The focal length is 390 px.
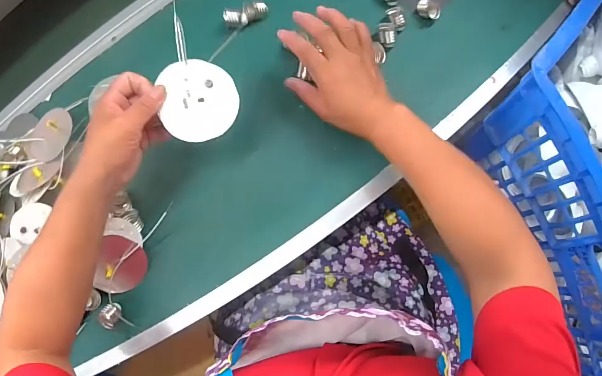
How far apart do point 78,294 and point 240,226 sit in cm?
20.5

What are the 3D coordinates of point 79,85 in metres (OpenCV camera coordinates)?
(-0.307, -0.148, 0.468)

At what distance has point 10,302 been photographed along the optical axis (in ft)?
0.797

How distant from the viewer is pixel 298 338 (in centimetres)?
32.0

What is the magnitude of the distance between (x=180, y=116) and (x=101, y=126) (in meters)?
0.074

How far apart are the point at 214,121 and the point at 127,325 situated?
0.846ft

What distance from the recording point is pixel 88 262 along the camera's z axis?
11.72 inches

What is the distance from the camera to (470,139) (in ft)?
1.935

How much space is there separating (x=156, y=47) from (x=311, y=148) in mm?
257

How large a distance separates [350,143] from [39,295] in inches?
14.86

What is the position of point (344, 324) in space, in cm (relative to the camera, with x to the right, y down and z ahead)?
(4.2, 11.4, 31.4)

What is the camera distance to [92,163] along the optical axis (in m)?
0.290

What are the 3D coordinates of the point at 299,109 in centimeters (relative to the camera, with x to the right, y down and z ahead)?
(0.0, -9.5, 46.5)

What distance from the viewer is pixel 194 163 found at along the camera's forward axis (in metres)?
0.443

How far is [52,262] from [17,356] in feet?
0.294

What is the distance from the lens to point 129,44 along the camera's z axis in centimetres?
47.8

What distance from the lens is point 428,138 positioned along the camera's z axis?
14.11 inches

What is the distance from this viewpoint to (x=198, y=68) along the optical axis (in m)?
0.344
